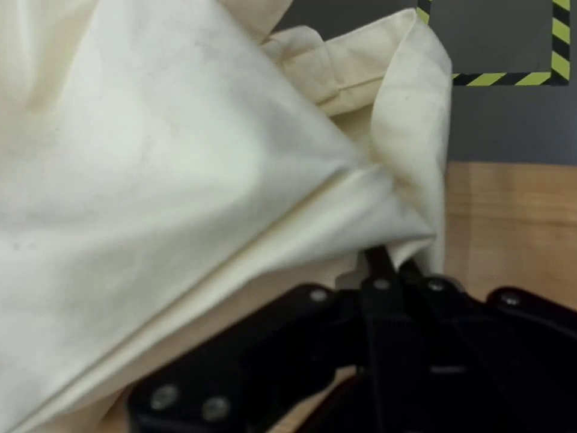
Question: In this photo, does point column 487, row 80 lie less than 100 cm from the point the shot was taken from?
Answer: nope

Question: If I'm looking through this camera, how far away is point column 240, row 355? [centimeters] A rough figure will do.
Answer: 9

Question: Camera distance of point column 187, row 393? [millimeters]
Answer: 84

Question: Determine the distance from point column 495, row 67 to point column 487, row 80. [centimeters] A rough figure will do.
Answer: 6

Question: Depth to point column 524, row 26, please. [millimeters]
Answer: 1382

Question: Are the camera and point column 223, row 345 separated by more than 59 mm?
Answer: yep

